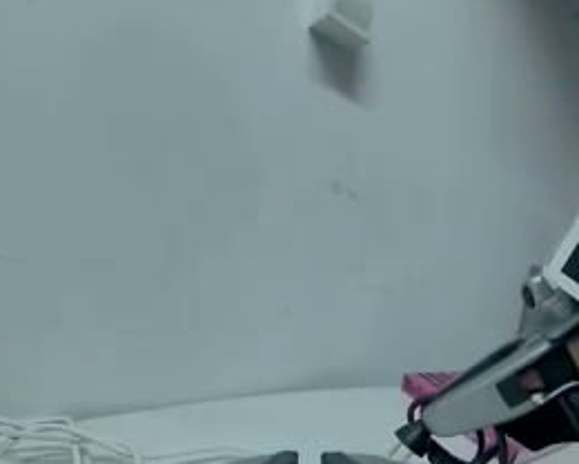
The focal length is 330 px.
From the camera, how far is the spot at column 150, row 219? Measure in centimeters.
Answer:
36.3 cm
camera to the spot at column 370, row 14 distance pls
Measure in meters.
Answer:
0.477 m
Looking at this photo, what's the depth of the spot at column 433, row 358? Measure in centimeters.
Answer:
70.6 cm
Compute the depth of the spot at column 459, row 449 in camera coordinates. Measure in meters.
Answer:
0.338 m
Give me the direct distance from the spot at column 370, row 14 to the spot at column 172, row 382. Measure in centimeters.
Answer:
59.2 cm
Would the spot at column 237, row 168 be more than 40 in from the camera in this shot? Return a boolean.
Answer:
false
